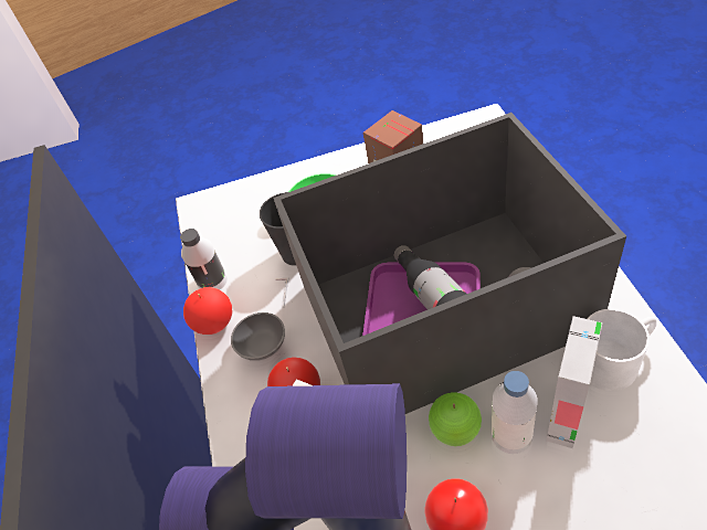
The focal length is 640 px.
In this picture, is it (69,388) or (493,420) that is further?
(69,388)

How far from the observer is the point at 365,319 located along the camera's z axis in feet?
3.402

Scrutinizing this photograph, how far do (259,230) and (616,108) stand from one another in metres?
2.013

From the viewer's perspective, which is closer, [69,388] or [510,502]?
[510,502]

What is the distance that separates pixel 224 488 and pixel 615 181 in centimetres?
228.7

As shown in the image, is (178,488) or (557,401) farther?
(557,401)

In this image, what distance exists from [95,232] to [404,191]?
2.189 ft

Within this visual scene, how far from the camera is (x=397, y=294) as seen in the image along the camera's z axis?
108.5 centimetres

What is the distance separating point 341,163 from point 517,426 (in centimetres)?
69.9

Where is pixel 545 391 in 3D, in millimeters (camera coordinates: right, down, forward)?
(283, 186, 937)

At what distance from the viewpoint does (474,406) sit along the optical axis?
0.877 metres

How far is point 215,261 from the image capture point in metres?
1.121

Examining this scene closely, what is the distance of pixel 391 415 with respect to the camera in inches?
13.77

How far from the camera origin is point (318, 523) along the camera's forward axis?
86.6cm

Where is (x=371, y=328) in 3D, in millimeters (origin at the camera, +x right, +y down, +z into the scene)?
(30, 104, 1048)

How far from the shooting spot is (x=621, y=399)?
2.988 ft

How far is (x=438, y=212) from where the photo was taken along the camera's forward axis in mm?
1105

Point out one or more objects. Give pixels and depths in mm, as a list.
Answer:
- bottle (514,413): 801 mm
- mug (620,345): 961 mm
- bowl (257,336): 1075 mm
